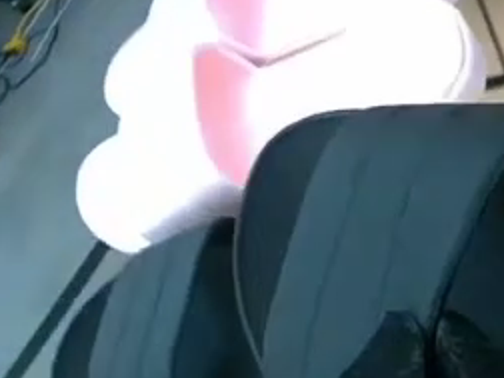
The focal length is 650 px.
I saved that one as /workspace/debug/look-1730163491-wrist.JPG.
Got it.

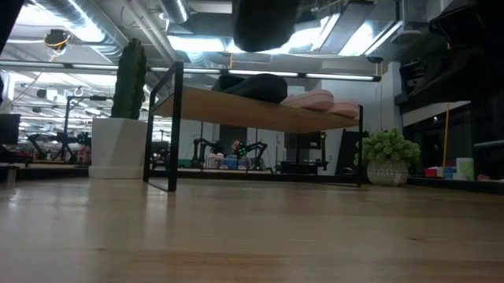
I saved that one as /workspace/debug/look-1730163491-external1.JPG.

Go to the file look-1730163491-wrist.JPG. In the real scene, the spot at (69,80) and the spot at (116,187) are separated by 238 cm, point to point.
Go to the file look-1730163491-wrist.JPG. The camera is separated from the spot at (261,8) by 39 cm.
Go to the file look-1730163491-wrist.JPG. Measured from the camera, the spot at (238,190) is 32 cm away.
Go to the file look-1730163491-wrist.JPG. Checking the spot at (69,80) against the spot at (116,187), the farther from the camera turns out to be the spot at (69,80).
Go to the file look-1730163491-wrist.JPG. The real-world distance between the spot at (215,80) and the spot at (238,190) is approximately 6 cm.
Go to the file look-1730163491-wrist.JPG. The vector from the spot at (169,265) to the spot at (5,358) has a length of 194 cm.
